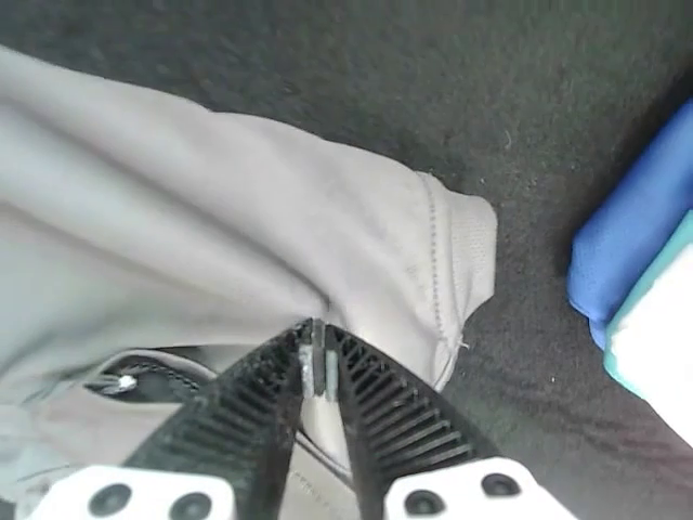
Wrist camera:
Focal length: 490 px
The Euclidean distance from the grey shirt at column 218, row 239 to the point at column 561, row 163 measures 4.7 inches.
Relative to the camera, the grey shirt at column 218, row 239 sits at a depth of 5.8 inches.
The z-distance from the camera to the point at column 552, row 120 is 6.6 inches.
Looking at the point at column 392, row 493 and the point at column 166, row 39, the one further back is the point at column 166, row 39.
